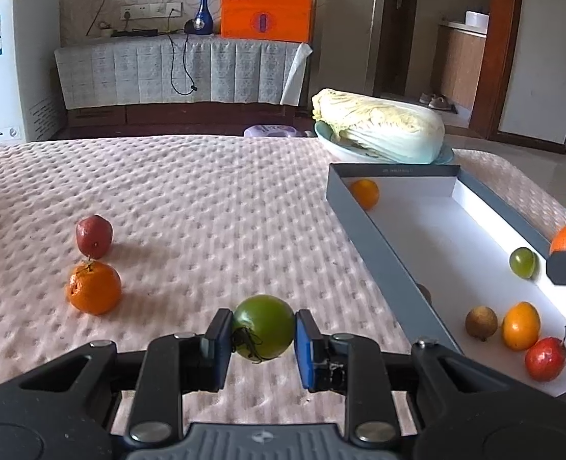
1. The spot at pixel x=248, y=72 to the spot at pixel x=324, y=327, how far?
Options: 162 cm | 708 cm | 338 cm
162 cm
2. I want to know how far the spot at pixel x=449, y=13 is from the camera.
Options: 562 cm | 157 cm | 297 cm | 1065 cm
297 cm
3. For this image, is the camera closer to the spot at pixel x=269, y=132 or not, when compared with the spot at pixel x=412, y=386?
Options: Yes | No
No
4. Which is the closer of the two, the spot at pixel x=324, y=327 or the spot at pixel x=248, y=72?
Options: the spot at pixel x=324, y=327 | the spot at pixel x=248, y=72
the spot at pixel x=324, y=327
5. Depth to the spot at pixel x=15, y=258, please.
Options: 28 cm | 13 cm | 59 cm
28 cm
6. Between the spot at pixel x=369, y=365 and the spot at pixel x=15, y=258, what's the distance?
Options: 15 cm | 32 cm
32 cm
7. 5 cm — is the spot at pixel x=369, y=365 closer than that to the camera?
Options: No | Yes
No
8. Find the distance between the spot at pixel x=412, y=386 and the spot at pixel x=449, y=13.
Options: 391 cm | 257 cm
391 cm
